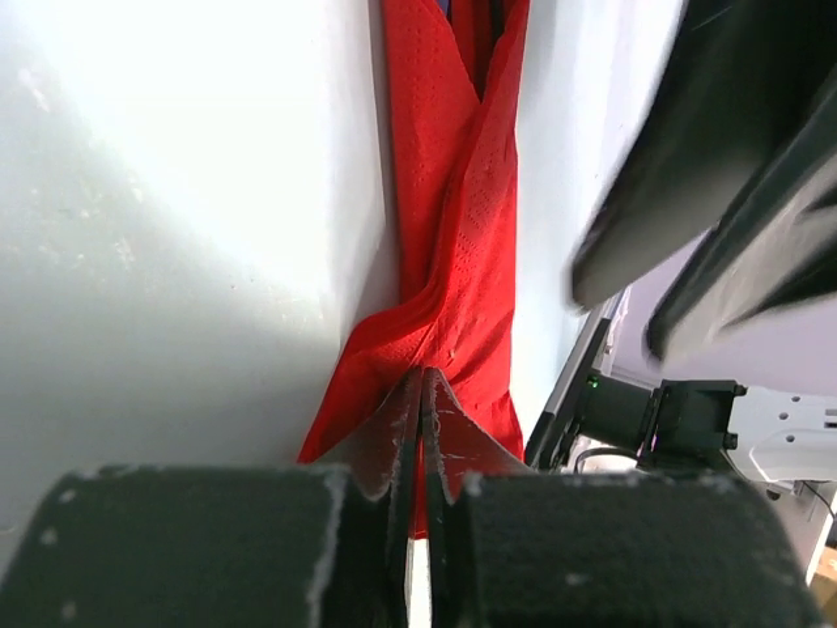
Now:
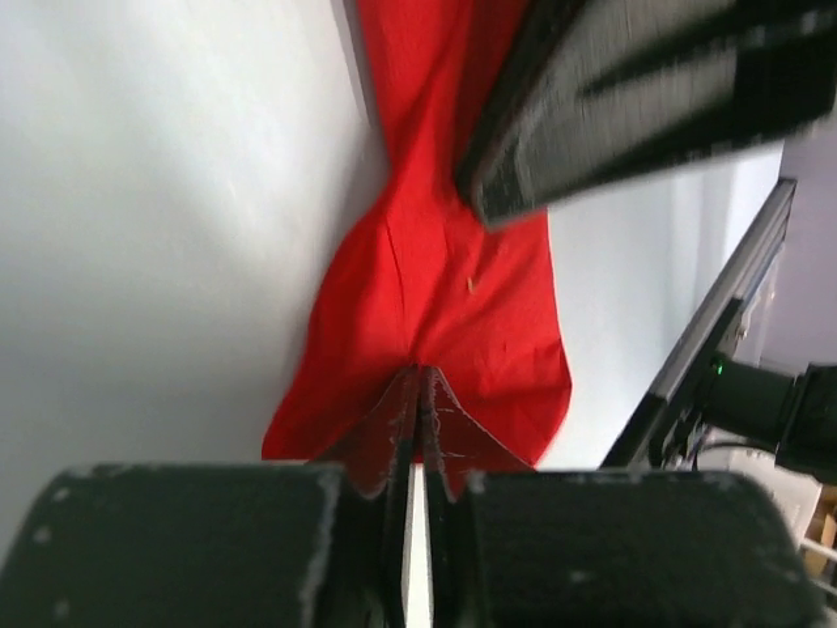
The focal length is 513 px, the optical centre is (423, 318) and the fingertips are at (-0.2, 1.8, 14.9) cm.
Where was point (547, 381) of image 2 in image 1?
[502, 432]
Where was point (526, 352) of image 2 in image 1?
[487, 407]
